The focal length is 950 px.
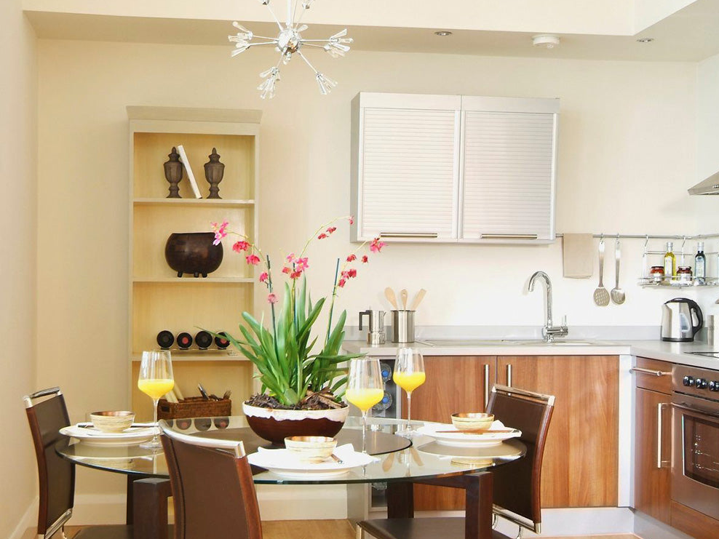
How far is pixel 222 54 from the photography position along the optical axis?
16.9 ft

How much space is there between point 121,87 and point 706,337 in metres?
3.42

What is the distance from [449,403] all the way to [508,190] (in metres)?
1.18

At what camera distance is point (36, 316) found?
4.94 metres

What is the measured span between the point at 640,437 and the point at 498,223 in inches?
51.1

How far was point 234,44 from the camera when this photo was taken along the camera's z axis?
4.98 metres

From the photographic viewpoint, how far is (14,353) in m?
4.19

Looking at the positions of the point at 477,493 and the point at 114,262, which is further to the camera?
the point at 114,262

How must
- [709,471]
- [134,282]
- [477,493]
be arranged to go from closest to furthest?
[477,493] < [709,471] < [134,282]

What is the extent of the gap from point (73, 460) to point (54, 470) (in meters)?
0.47

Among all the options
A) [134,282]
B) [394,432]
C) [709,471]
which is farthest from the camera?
[134,282]

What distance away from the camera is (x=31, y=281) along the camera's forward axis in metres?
4.75

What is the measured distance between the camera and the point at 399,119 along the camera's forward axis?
4951 mm

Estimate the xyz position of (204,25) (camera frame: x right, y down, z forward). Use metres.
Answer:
(-0.77, -1.20, 4.72)

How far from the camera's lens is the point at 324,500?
509cm

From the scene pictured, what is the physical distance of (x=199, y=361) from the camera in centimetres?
501

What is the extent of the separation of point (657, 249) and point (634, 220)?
21cm

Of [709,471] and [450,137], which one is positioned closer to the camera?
[709,471]

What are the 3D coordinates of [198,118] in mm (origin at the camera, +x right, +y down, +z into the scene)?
(-827, -776, 4898)

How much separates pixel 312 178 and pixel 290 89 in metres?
0.50

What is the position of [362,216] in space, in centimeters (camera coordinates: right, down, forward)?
(2, -27, 495)

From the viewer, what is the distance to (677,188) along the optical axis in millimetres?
5487

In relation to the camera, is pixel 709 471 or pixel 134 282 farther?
pixel 134 282
